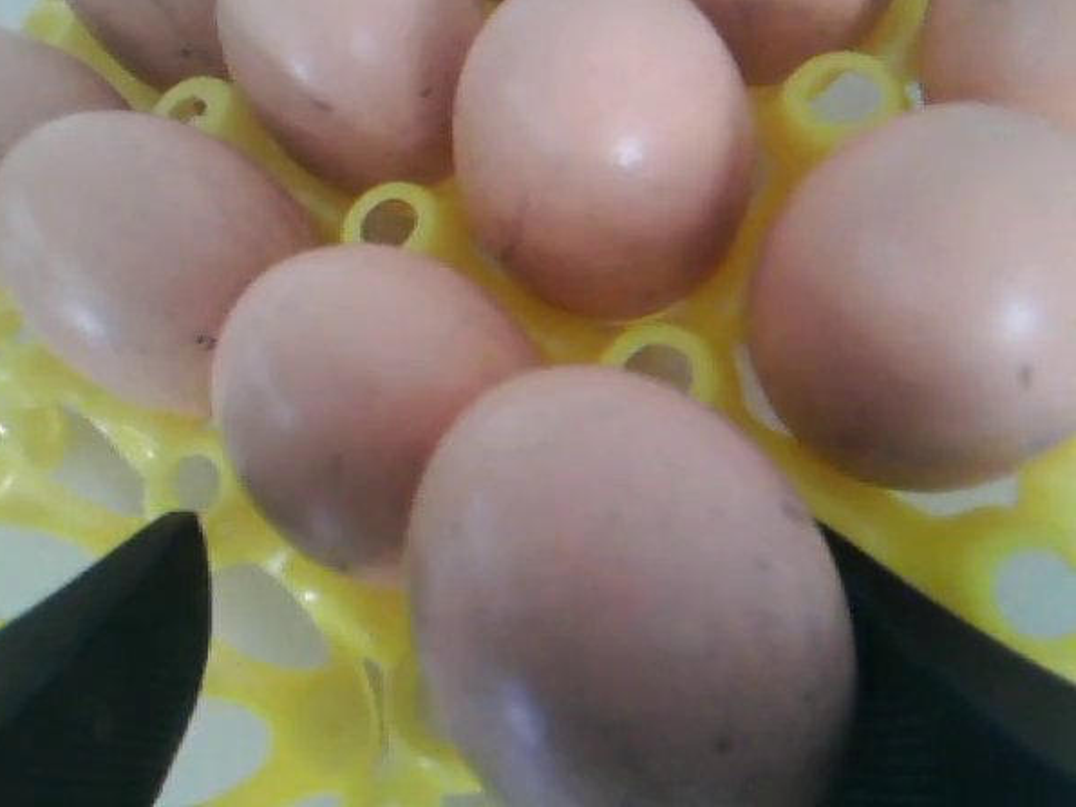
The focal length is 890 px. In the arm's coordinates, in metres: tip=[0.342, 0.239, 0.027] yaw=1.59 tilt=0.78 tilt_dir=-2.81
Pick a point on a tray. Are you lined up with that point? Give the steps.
Tray: at (283, 610)
Spot straight below the gripper: (490, 570)
Gap right in the image ~ -0.035 m
Gap up in the image ~ -0.004 m
Image right, in the arm's axes = (cos(yaw), sin(yaw)) = (cos(1.59), sin(1.59)) = (-0.019, 1.000)
Image up, in the arm's axes = (-sin(yaw), cos(yaw)) = (-1.000, -0.019)
Move = gap right * image right + gap up * image up = -0.035 * (-0.019, 1.000) + (-0.004) * (-1.000, -0.019) = (0.005, -0.035) m
Goal = tip + move = (0.342, 0.239) + (0.005, -0.035) = (0.347, 0.204) m
Distance to move = sqrt(0.005**2 + (-0.035)**2) = 0.035 m
Lined up (within 0.02 m)? 0.035 >= 0.02, so no
